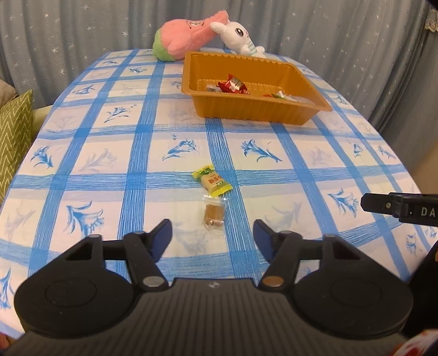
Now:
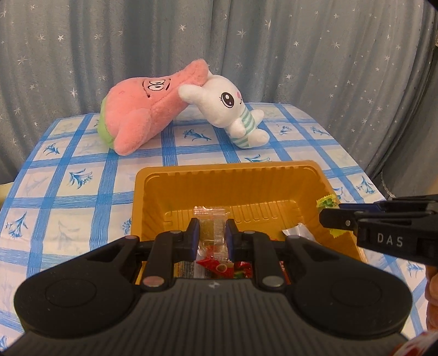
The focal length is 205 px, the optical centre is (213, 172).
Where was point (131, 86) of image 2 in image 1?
[179, 22]
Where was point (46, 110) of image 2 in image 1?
[98, 46]
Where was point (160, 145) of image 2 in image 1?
hidden
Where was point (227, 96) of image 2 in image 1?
[239, 30]
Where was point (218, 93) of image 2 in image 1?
[233, 28]
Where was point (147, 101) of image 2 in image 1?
[189, 30]
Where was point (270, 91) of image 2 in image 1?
[274, 49]
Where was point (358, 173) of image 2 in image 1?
[335, 94]
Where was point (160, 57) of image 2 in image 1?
[193, 16]
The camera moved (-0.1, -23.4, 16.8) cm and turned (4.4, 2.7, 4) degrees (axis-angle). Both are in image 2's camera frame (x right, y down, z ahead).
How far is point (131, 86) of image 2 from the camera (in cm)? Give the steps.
Same point in image 1: (179, 22)
Lens distortion: too large to triangulate
Depth by eye ≈ 33.0 cm
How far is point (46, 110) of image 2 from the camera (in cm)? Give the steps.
Same point in image 1: (98, 46)
Lens distortion: too large to triangulate
Depth by eye ≈ 47.2 cm
